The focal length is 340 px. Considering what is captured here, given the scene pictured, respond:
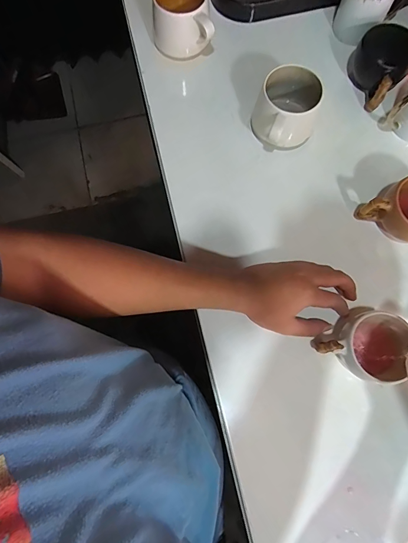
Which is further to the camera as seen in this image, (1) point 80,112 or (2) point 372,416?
(1) point 80,112

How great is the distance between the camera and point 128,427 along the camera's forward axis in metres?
0.242

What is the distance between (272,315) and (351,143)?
292mm

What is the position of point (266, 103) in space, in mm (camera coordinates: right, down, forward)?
(83, -225, 457)

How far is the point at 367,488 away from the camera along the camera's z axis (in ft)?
1.279

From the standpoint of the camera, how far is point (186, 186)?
50.1cm

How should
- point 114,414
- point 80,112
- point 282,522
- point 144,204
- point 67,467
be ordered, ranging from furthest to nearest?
1. point 80,112
2. point 144,204
3. point 282,522
4. point 114,414
5. point 67,467

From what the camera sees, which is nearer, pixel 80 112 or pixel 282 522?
pixel 282 522

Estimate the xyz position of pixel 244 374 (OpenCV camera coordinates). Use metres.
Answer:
(0.051, 0.129, 0.425)

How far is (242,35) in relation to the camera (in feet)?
1.831

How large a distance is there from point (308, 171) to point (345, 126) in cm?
9.3

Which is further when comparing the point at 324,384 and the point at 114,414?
the point at 324,384

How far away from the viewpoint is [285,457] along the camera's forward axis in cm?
40.6

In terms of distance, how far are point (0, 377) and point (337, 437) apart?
0.381m

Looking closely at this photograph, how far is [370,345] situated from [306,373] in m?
0.084

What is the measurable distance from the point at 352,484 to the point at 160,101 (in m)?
0.588

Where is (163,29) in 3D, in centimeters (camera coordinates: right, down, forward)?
(-6.1, -36.5, 51.4)

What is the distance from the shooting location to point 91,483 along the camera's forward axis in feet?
0.636

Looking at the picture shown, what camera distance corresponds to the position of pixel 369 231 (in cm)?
47.1

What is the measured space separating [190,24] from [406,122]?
340 millimetres

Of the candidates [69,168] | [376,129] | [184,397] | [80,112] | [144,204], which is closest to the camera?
[184,397]

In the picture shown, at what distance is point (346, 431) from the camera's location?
1.335 feet

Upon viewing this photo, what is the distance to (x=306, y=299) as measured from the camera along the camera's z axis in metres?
0.395
